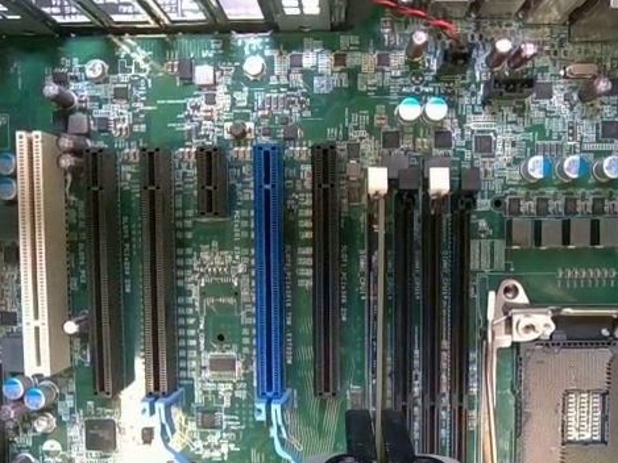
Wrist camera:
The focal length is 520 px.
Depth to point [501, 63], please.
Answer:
The depth is 18.6 cm.
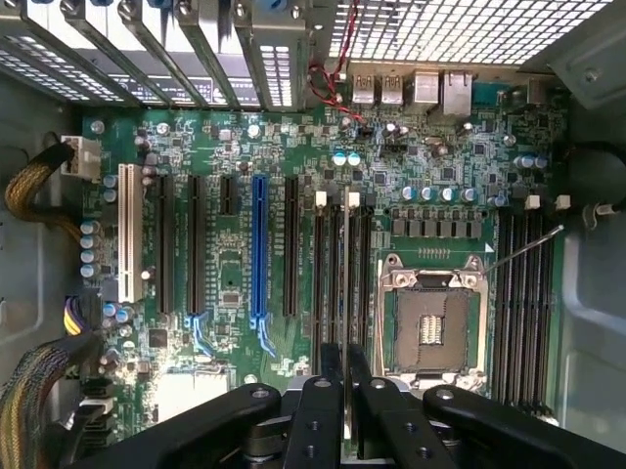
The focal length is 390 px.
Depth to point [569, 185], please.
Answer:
The depth is 25.8 cm.
